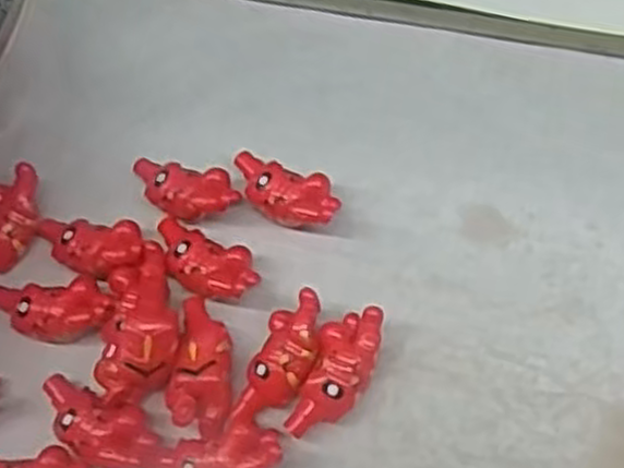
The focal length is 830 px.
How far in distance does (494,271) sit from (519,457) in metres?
0.058

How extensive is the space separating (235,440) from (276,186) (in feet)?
0.263

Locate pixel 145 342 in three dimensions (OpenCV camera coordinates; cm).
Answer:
(-4.7, 3.1, 25.1)

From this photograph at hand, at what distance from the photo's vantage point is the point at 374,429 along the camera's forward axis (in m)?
0.249

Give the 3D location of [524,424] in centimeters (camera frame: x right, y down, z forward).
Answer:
(6.3, 5.7, 24.0)

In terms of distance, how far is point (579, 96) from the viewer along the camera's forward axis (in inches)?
10.89

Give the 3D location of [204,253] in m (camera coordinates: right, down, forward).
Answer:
(-0.033, 0.006, 0.268)

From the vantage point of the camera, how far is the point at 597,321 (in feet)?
0.811

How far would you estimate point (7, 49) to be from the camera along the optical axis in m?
0.323

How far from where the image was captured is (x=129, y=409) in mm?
257

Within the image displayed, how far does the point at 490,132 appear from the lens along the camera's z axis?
0.917ft

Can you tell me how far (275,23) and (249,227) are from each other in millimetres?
82

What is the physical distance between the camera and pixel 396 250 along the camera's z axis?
0.885 ft

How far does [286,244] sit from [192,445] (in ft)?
0.227

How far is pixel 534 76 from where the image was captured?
0.283 meters

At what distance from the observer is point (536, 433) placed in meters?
0.238

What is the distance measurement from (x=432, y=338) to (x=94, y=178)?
0.422ft
